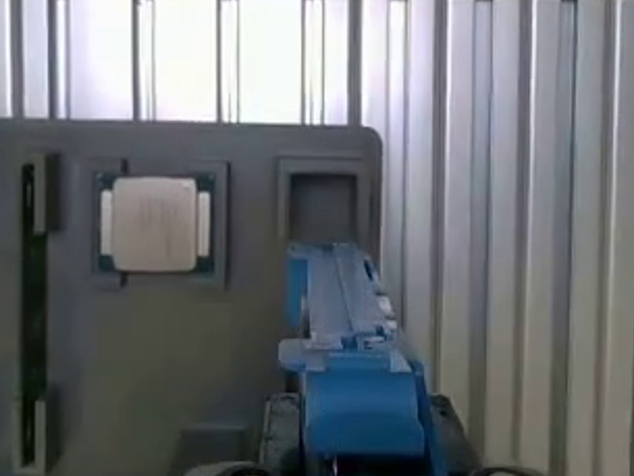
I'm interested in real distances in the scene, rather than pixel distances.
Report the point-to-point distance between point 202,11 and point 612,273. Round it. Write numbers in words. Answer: Twenty-three centimetres.
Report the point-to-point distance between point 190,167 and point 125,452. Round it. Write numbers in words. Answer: Fourteen centimetres.
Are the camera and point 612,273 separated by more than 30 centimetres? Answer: Yes.
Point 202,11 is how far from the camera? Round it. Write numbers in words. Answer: Thirty-seven centimetres.
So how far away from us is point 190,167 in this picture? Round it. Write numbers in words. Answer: Thirty-seven centimetres.
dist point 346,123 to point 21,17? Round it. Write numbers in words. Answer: Sixteen centimetres.
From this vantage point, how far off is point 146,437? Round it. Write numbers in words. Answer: Thirty-nine centimetres.
